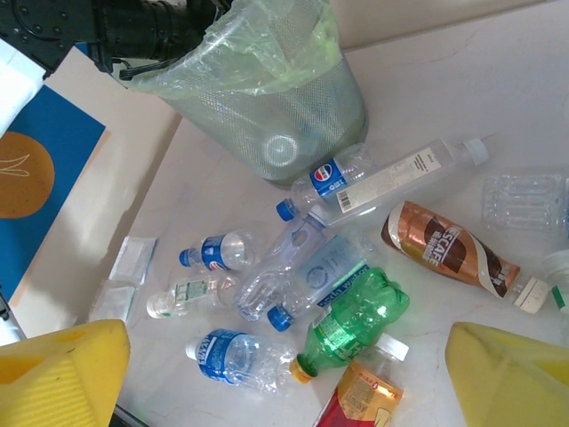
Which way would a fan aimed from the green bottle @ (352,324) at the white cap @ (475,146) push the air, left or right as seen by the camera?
right
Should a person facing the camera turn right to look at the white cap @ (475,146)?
no
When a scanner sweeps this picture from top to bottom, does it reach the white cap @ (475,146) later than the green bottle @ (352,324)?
no
